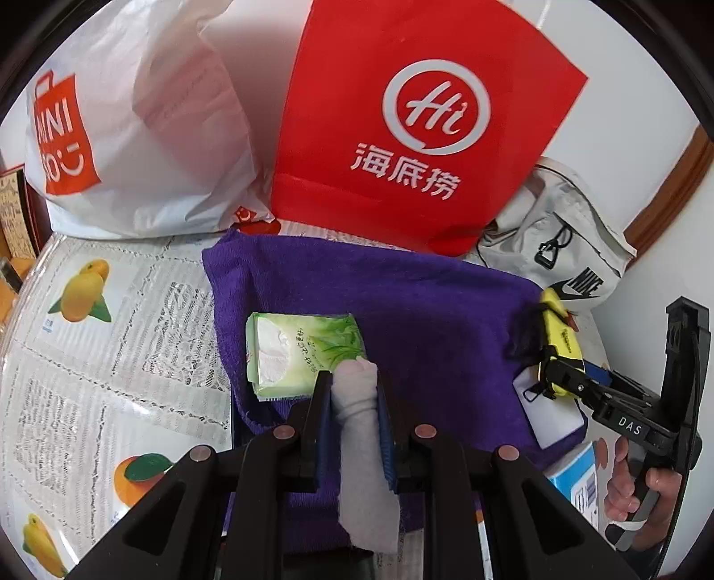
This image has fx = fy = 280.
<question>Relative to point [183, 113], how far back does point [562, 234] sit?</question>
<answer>14.3 centimetres.</answer>
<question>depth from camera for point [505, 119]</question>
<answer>15.7 centimetres.</answer>
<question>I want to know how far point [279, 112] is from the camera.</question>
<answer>19.2 centimetres.</answer>
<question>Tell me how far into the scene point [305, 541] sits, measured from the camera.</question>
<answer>10.2 centimetres.</answer>
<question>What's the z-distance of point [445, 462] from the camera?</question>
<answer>6.0 centimetres.</answer>
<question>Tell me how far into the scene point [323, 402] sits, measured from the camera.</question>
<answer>9.1 centimetres.</answer>
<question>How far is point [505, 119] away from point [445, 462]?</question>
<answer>24.0 centimetres.</answer>
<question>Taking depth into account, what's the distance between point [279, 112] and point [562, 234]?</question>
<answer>34.1 centimetres.</answer>
